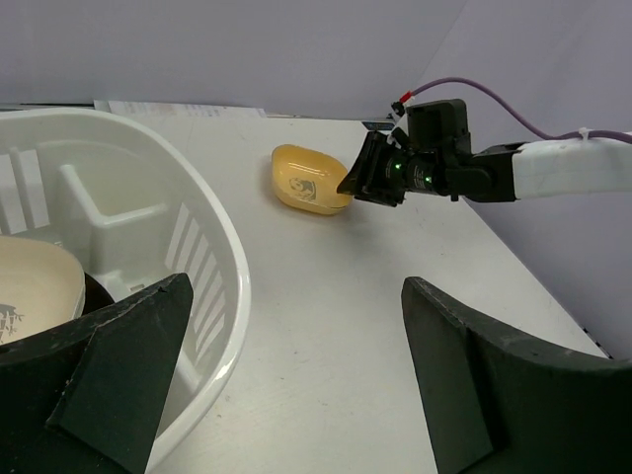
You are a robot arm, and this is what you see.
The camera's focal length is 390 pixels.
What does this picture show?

A black robotic hand on a white arm reaches toward a yellow dish on a pale table, with a large white slotted basket holding a cream-coloured item on the left and dark gripper jaws in the foreground.

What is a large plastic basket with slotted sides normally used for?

Holding or carrying things

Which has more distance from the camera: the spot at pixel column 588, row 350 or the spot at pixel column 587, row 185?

the spot at pixel column 588, row 350

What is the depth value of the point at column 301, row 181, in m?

0.684 metres

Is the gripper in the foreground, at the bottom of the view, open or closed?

Open

